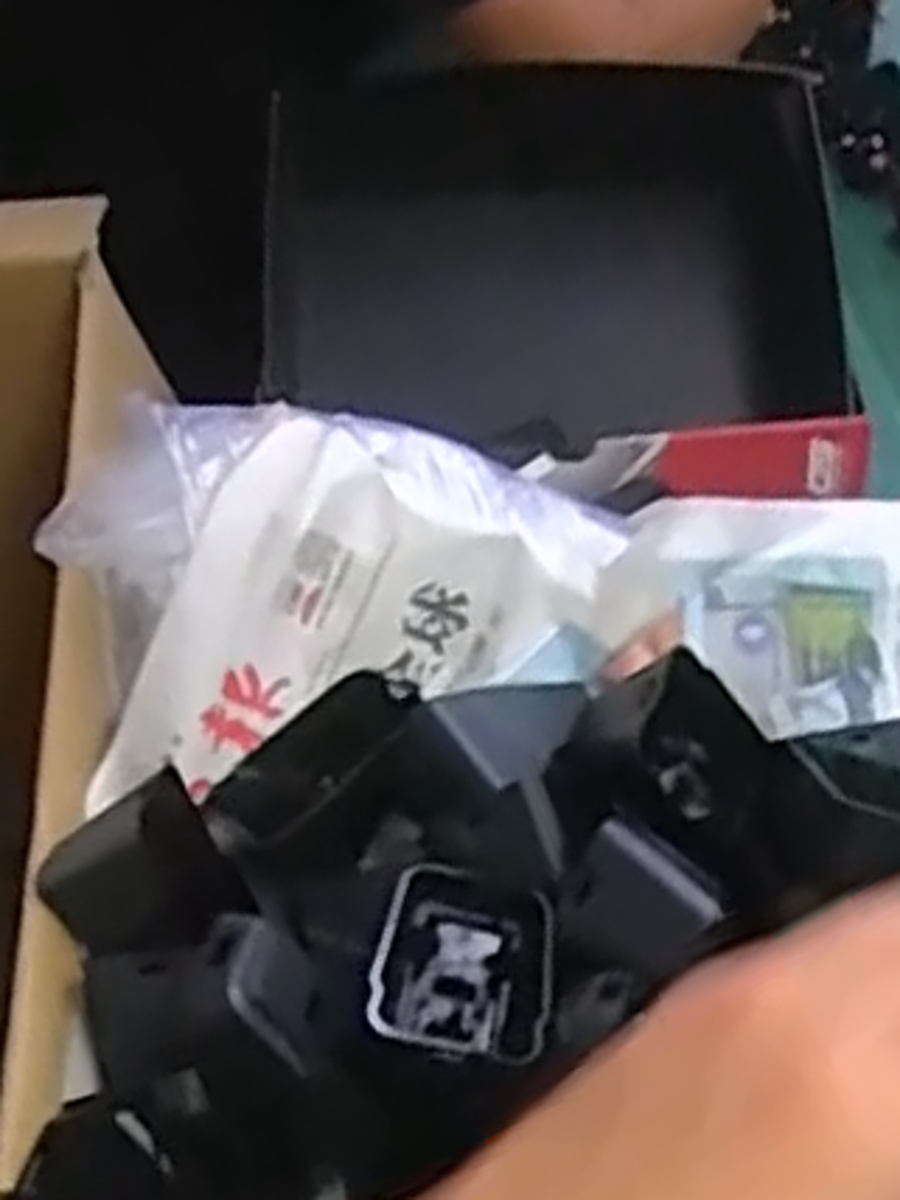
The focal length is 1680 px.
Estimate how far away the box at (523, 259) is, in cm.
75.1
